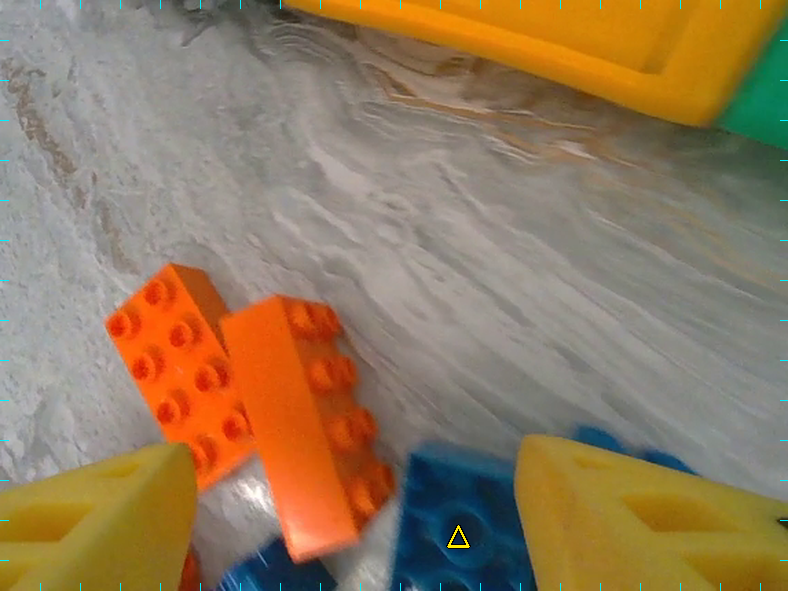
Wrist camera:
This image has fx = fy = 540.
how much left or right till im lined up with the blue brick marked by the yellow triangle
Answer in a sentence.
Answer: The sideways correction needed to align the end effector with the blue brick marked by the yellow triangle is 1.0 inches to the right.
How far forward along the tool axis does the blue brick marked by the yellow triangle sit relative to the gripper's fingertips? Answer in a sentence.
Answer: Looking down the gripper's axis, the fingertips are behind the blue brick marked by the yellow triangle by 0.7 inches.
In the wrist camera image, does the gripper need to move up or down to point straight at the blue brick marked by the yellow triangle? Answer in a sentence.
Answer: Pointing the TCP at the blue brick marked by the yellow triangle means moving it in the image down.
